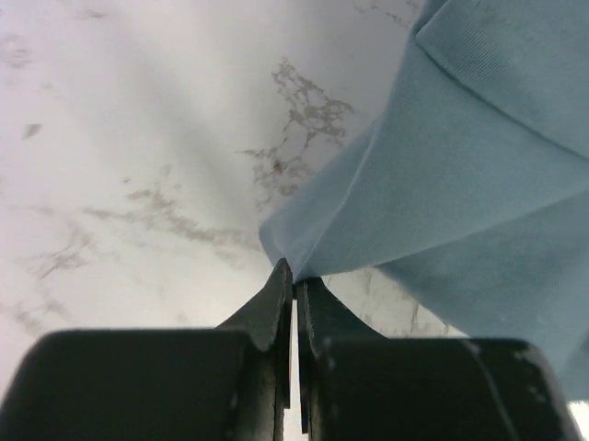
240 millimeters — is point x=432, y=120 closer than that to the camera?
yes
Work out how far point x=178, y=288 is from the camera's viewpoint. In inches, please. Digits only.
8.7
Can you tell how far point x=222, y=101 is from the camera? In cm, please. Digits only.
20.0
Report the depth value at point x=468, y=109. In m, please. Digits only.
0.141
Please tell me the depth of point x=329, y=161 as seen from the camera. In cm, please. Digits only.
20.2
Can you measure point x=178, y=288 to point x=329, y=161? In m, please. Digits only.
0.120
